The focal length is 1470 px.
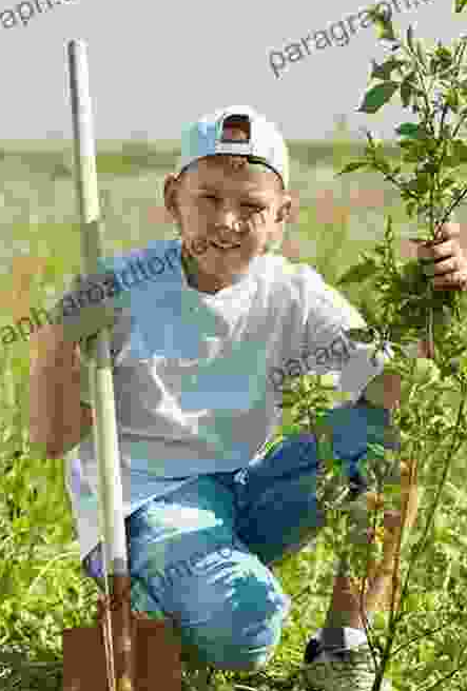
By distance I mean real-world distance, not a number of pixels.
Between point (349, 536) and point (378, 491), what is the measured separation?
0.51 feet

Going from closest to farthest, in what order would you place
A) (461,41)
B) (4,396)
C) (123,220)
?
(461,41) → (4,396) → (123,220)

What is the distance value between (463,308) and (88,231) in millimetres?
711

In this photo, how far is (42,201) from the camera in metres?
10.5

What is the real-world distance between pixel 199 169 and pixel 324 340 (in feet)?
1.52

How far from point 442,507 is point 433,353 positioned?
76 centimetres

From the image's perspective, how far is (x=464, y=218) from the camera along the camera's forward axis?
9515mm

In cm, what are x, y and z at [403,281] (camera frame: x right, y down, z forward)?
(30, -11, 256)

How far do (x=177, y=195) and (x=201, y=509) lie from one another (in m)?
0.66

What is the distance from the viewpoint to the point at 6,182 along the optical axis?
11.8 meters

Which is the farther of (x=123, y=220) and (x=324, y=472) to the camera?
(x=123, y=220)

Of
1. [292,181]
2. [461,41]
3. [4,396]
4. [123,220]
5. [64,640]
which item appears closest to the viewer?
[461,41]

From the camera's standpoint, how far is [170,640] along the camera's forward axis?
2.93 m

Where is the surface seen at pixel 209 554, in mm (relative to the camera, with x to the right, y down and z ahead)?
(-50, 429, 3022)

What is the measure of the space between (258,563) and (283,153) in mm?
864

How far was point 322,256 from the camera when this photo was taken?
631 cm

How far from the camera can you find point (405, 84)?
2.44m

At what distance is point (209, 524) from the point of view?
3073 millimetres

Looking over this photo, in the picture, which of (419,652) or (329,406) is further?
(419,652)

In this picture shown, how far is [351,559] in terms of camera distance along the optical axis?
2782 millimetres

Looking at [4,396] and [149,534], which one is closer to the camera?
[149,534]

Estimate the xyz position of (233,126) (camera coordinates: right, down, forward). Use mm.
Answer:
(0, -444, 2992)

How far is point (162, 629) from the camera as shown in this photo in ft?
9.64
